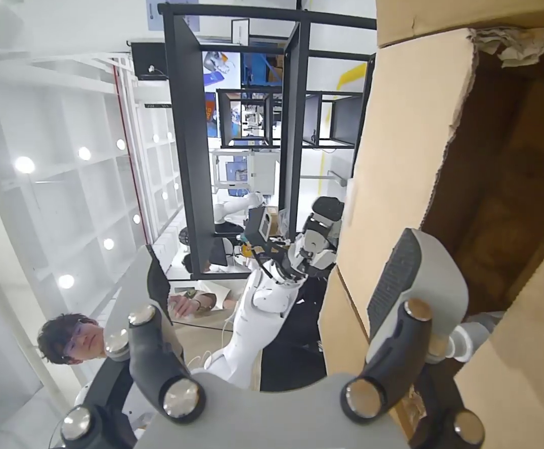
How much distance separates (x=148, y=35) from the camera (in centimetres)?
333.4

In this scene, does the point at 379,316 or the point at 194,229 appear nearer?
the point at 379,316

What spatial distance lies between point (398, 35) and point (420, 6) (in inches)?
1.18

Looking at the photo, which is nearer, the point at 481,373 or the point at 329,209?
the point at 481,373

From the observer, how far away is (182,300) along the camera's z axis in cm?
102.2

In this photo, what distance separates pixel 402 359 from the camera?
62 mm

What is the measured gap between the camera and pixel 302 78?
2.089 feet

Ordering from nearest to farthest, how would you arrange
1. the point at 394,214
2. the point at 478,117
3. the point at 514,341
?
1. the point at 514,341
2. the point at 394,214
3. the point at 478,117

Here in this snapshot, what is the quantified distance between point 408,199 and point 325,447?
143 mm

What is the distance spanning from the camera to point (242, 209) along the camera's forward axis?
1723mm

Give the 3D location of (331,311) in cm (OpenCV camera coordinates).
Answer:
(7.9, 11.7, 32.0)

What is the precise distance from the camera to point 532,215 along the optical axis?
0.660ft

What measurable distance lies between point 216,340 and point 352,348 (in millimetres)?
797

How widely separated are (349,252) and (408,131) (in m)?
0.151

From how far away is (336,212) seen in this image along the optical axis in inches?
16.62

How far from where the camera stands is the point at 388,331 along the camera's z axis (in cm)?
7.1

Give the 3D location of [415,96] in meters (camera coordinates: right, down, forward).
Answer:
(0.088, -0.078, 0.140)

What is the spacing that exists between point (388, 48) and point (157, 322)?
22.2cm

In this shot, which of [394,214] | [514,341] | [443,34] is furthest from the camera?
[394,214]

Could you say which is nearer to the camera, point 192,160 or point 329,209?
point 329,209

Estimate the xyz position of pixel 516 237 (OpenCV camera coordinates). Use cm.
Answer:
(24.2, 1.5, 21.7)

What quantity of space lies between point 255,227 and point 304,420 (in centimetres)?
36.2

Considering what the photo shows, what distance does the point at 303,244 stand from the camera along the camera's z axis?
16.21 inches
